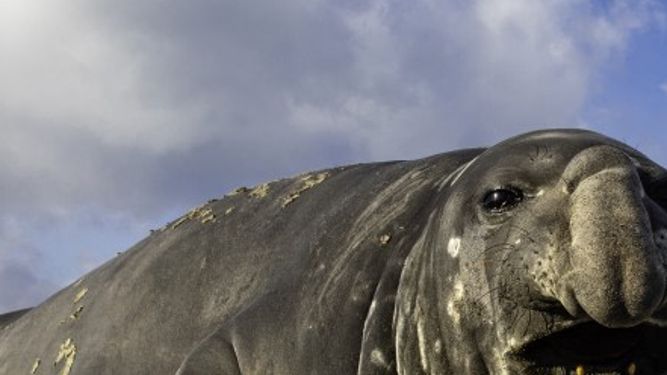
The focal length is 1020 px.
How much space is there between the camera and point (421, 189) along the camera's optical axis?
523 cm

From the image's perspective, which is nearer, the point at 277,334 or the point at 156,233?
the point at 277,334

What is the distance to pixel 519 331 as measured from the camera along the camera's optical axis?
3534 millimetres

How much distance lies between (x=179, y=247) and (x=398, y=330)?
285 centimetres

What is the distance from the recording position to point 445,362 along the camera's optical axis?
4.02m

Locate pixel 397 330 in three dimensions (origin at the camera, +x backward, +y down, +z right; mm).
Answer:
(-4406, 626, 278)

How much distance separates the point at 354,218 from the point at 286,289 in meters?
0.54

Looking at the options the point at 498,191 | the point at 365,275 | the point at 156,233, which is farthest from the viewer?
the point at 156,233

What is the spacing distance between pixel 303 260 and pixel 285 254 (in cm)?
39

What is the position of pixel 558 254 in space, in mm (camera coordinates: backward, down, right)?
(-3388, 228, 763)

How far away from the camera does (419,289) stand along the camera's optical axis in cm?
432

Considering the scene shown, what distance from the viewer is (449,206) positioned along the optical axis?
4200mm

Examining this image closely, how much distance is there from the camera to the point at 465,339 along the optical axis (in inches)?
152

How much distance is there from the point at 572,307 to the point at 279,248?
287 cm

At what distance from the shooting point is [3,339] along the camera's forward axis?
8.68 meters

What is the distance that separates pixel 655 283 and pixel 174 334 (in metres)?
3.66

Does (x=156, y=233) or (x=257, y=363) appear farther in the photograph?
(x=156, y=233)

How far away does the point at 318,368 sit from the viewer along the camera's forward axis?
4.73 metres

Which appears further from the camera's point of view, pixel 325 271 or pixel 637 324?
pixel 325 271

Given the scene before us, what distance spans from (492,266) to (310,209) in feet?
8.15

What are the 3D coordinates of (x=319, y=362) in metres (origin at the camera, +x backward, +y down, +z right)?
(-4.74, 0.82, -0.06)

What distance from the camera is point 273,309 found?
525cm

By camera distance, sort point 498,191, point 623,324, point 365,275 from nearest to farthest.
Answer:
point 623,324
point 498,191
point 365,275
